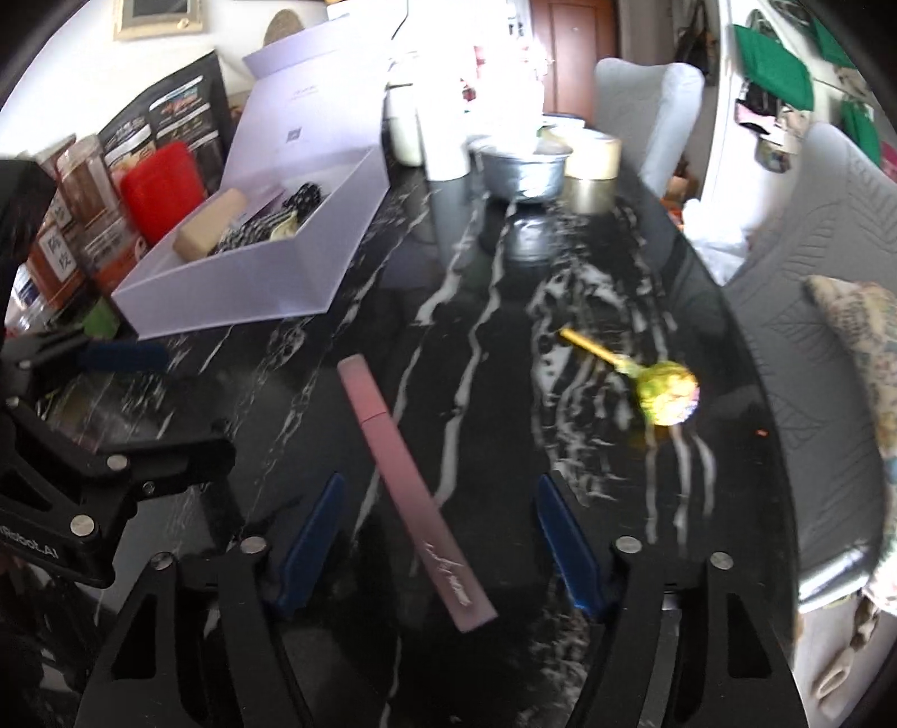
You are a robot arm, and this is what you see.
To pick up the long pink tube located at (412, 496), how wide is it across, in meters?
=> 0.015 meters
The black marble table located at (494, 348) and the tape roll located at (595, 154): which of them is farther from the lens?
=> the tape roll
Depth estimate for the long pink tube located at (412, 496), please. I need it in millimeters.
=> 131 millimeters
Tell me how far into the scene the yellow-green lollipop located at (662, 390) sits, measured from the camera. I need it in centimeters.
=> 12.3 centimeters
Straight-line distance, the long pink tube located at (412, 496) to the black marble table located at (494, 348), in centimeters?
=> 8.7 centimeters
